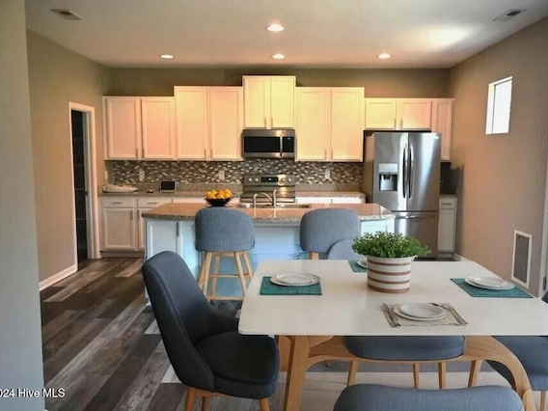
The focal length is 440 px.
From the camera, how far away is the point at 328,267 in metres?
2.22

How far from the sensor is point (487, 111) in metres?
4.88

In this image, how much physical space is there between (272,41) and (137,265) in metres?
3.07

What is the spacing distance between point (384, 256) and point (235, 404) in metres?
1.26

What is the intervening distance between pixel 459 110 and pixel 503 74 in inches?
43.1

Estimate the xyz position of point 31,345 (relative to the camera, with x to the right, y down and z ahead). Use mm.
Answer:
(-1107, 641, 2061)

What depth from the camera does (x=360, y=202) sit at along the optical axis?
5.63 m

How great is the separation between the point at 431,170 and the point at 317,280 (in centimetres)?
388

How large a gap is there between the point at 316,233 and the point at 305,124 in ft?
9.72

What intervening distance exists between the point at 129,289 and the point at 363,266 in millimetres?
3004

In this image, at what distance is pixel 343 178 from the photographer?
628 cm

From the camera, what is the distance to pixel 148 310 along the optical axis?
386 cm

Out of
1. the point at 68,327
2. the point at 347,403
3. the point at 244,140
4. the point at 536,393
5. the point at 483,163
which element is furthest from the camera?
the point at 244,140

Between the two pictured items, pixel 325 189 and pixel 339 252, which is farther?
pixel 325 189

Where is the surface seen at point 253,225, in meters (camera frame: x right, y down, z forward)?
(-0.16, 0.15, 3.43)

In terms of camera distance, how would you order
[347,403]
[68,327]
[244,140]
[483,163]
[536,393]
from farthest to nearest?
1. [244,140]
2. [483,163]
3. [68,327]
4. [536,393]
5. [347,403]

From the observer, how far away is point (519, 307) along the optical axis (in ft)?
5.38

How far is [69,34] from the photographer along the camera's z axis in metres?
4.45

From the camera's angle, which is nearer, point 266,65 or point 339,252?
point 339,252

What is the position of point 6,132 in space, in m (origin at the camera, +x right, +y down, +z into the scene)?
(-1.12, -0.30, 1.89)

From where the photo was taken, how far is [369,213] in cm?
362

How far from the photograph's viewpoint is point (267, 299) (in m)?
1.73

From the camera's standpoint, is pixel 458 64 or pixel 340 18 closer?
pixel 340 18
